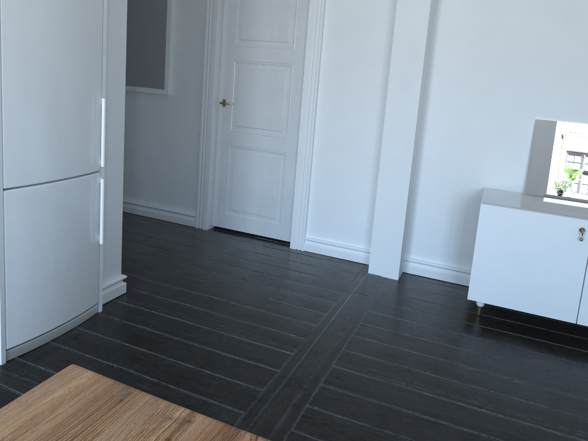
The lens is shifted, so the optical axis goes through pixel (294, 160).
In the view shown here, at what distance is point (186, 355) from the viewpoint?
2.50m

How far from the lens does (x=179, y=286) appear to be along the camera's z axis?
3.27 m

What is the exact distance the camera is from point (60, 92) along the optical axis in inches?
93.2

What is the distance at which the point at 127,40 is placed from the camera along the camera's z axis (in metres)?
4.55

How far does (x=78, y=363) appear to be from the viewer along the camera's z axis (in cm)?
236

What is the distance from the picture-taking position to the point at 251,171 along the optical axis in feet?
14.1

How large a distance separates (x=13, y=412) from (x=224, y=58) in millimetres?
3559

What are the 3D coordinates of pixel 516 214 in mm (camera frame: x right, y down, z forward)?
(1304, 318, 2964)

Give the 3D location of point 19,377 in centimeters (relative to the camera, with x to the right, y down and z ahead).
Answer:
(-121, 96, 222)

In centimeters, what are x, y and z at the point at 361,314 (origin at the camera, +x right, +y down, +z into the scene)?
(41, 94, 307)

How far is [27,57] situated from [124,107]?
76cm

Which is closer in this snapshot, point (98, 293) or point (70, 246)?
point (70, 246)

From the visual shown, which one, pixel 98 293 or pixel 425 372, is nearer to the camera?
pixel 425 372

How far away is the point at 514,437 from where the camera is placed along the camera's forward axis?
6.86ft

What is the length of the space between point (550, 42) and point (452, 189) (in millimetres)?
1161

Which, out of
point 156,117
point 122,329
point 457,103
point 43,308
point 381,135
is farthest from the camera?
point 156,117

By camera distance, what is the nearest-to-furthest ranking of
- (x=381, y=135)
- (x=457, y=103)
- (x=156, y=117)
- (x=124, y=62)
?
1. (x=124, y=62)
2. (x=457, y=103)
3. (x=381, y=135)
4. (x=156, y=117)

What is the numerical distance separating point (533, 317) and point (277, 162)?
7.12 feet

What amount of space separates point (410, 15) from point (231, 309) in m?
2.23

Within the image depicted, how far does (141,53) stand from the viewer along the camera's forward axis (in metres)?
4.50

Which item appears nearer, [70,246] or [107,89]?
[70,246]

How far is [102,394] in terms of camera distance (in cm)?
105

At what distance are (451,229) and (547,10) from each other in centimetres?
161
